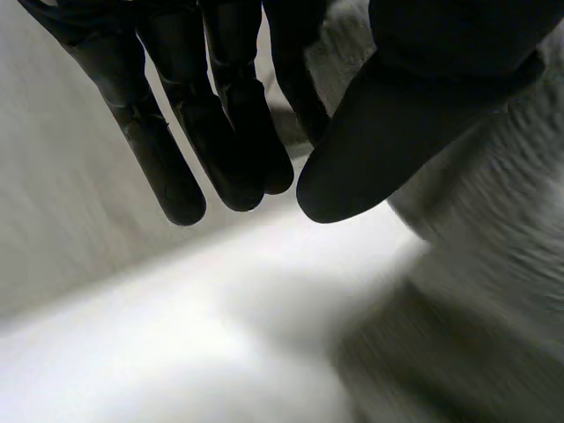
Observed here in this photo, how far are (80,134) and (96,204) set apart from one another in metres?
0.117

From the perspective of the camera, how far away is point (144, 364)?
32.2 centimetres

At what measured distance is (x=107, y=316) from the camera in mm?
437

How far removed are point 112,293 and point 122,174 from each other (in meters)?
0.212

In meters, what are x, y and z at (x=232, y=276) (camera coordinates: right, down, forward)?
(-0.069, 0.085, 0.473)

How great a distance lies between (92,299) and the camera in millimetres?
517

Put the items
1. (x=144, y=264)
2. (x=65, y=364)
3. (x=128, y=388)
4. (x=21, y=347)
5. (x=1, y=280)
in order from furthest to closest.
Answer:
1. (x=144, y=264)
2. (x=1, y=280)
3. (x=21, y=347)
4. (x=65, y=364)
5. (x=128, y=388)

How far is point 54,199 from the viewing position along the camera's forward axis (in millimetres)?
548

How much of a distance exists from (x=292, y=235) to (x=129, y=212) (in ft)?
0.966

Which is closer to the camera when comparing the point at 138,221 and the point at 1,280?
the point at 1,280

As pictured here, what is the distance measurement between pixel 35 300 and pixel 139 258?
0.166 meters

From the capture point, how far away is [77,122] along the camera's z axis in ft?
1.841

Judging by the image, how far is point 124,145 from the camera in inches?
23.88

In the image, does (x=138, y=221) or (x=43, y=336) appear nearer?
(x=43, y=336)

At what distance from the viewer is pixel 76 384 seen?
0.314 meters

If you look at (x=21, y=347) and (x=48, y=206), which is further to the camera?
(x=48, y=206)

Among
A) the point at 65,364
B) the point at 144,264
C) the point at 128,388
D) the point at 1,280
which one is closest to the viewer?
the point at 128,388

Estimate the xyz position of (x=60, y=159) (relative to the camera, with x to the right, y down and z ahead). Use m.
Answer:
(-0.357, -0.089, 0.550)

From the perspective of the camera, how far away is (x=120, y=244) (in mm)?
612

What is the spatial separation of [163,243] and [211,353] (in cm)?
38.7

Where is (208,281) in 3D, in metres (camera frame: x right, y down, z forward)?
(-0.101, 0.092, 0.471)

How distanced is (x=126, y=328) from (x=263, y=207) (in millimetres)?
441

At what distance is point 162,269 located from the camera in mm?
573
